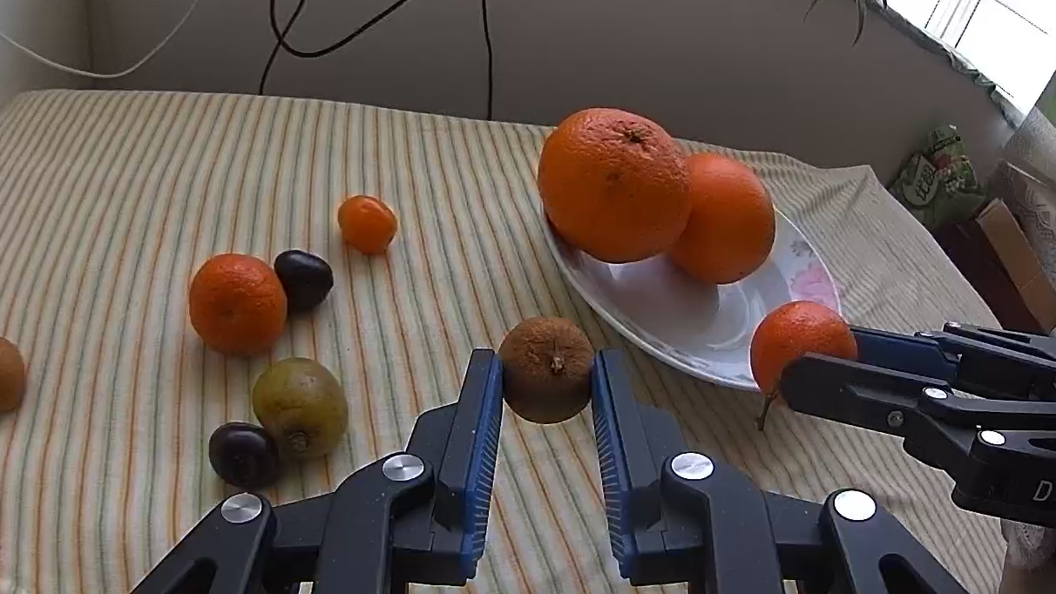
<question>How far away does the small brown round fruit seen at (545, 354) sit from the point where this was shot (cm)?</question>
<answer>About 12.0 centimetres.</answer>
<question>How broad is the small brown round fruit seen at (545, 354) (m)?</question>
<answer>Around 0.020 metres across.</answer>
